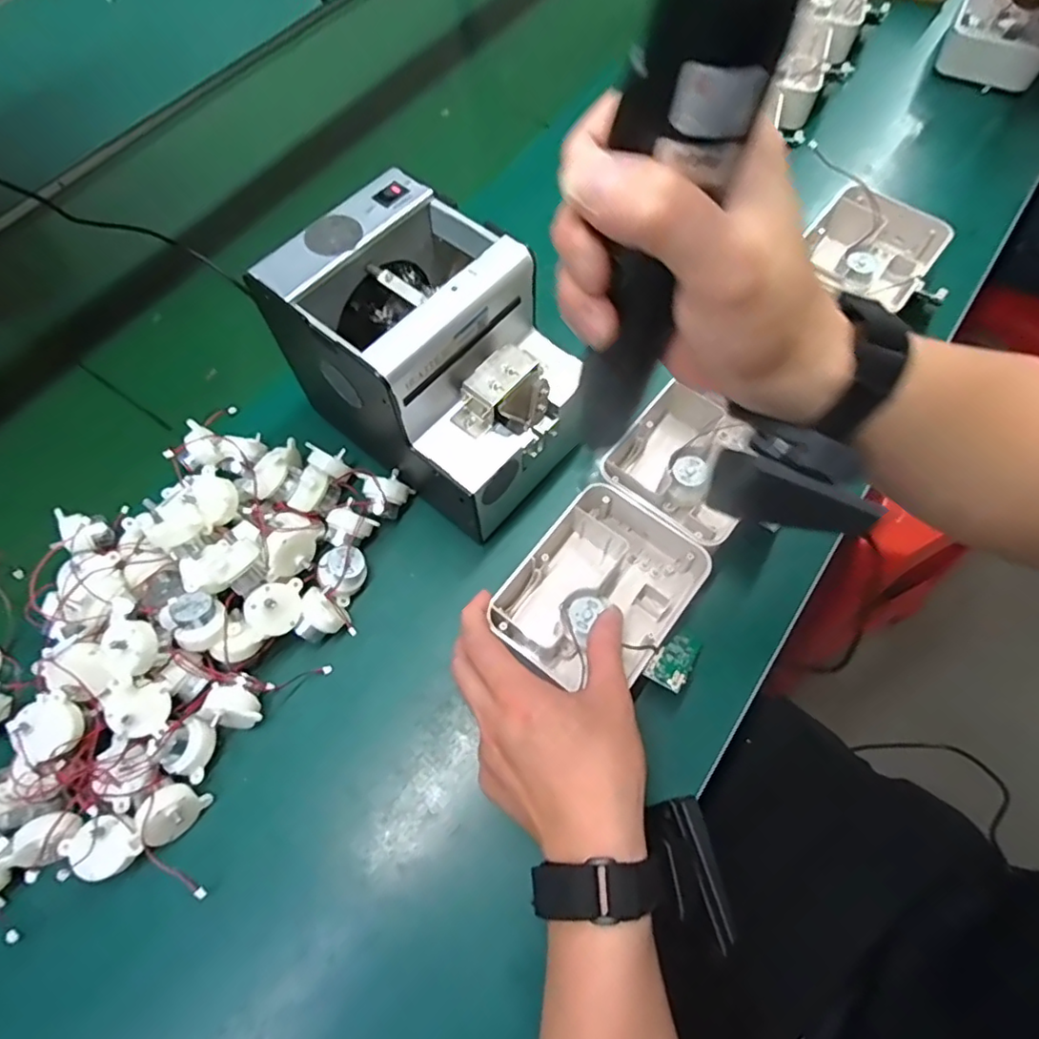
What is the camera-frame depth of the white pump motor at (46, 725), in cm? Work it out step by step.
Edges: (16, 754), (76, 704)
Actual size across the line of sight ≈ 4.4 cm
Size in pixels = √((76 − 16)² + (754 − 704)²) = 78 px
Focal length ≈ 600 px
Distance from the camera = focal length × actual size ÷ size in pixels = 600 × 4.4 ÷ 78 = 33.8 cm
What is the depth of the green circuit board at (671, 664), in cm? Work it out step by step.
Edges: (687, 637), (660, 687)
Actual size across the line of sight ≈ 3.5 cm
Size in pixels = √((687 − 660)² + (687 − 637)²) = 57 px
Distance from the camera = focal length × actual size ÷ size in pixels = 600 × 3.5 ÷ 57 = 36.8 cm
